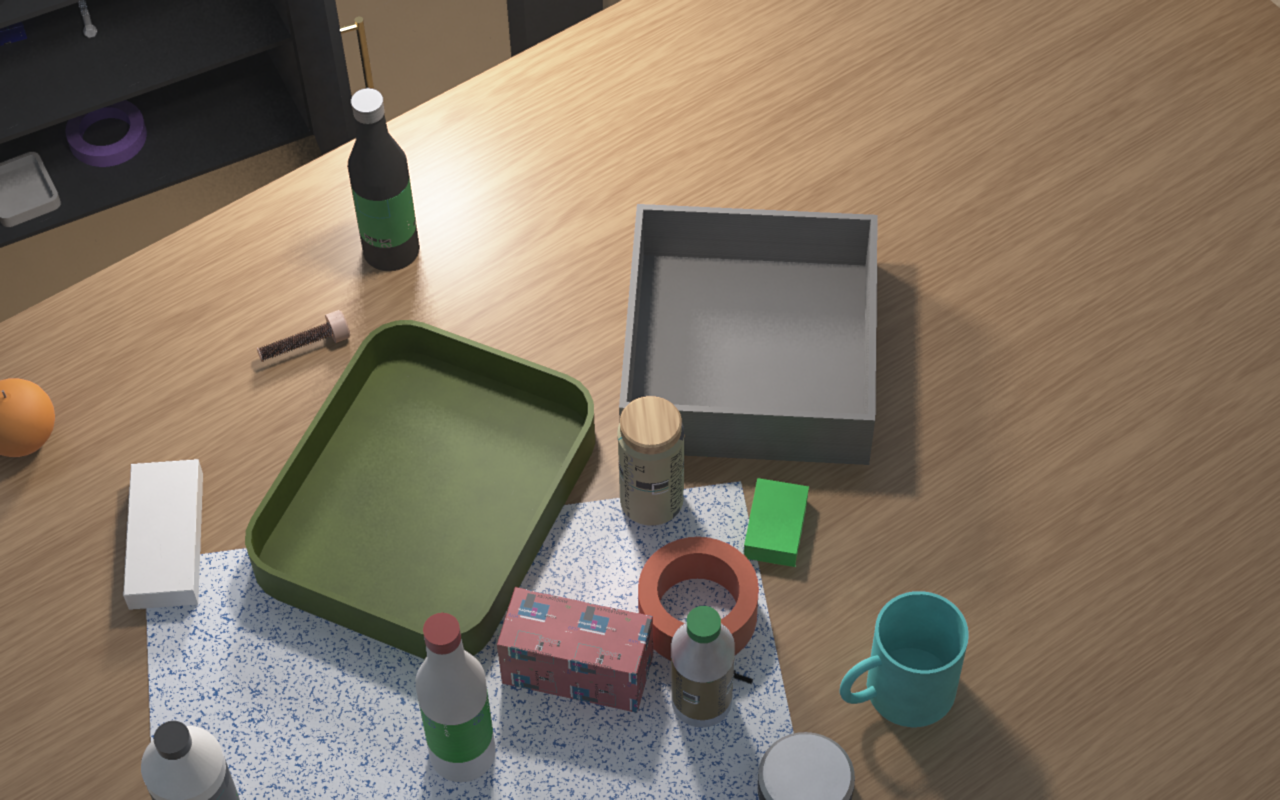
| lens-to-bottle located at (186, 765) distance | 6.2 feet. |
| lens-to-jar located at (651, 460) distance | 6.9 feet. |
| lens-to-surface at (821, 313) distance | 7.6 feet. |
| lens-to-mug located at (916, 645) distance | 6.9 feet. |
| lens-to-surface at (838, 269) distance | 7.7 feet. |
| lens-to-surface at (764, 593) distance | 7.1 feet. |
